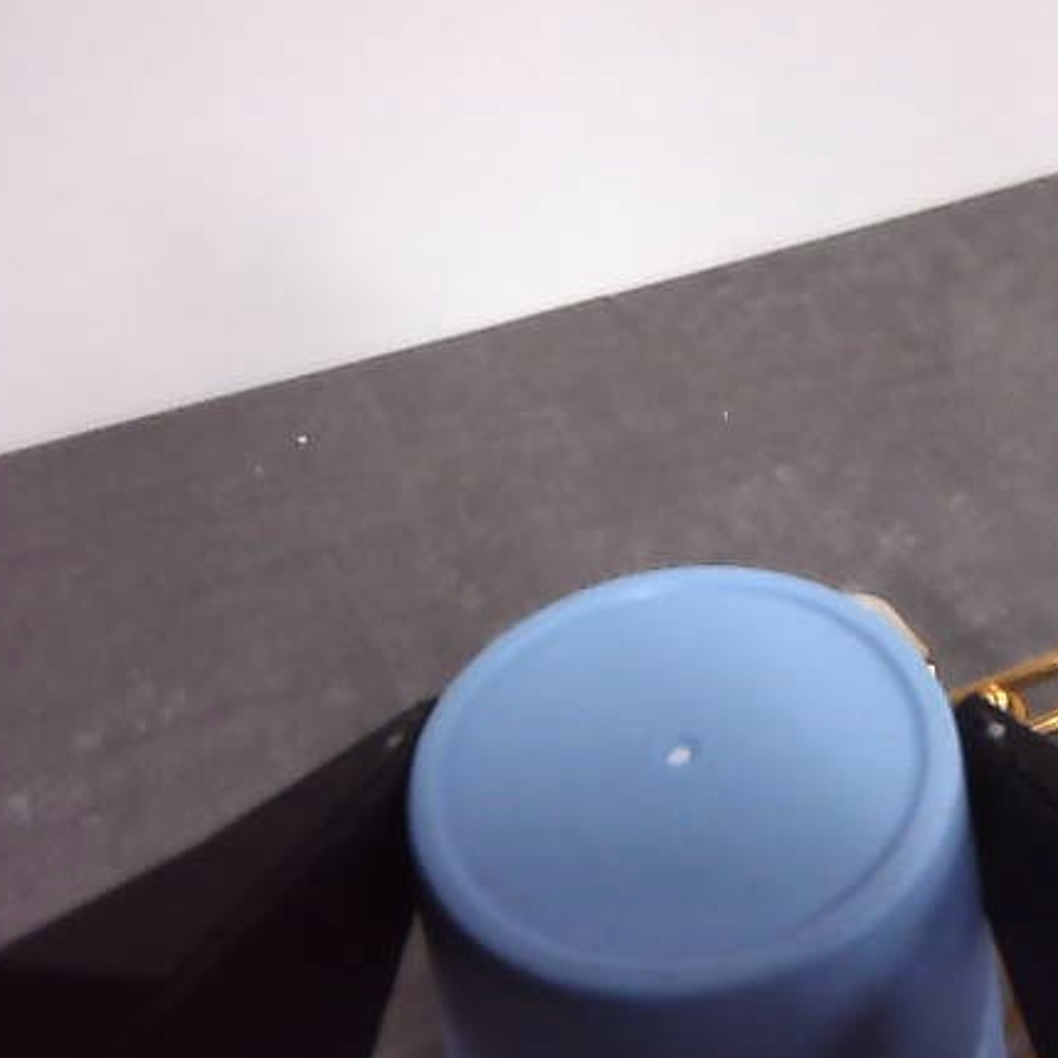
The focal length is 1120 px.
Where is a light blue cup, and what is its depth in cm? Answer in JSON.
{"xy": [691, 807], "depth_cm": 10.3}
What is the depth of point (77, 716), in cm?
44.8
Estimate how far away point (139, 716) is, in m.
0.449
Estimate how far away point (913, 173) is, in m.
0.756
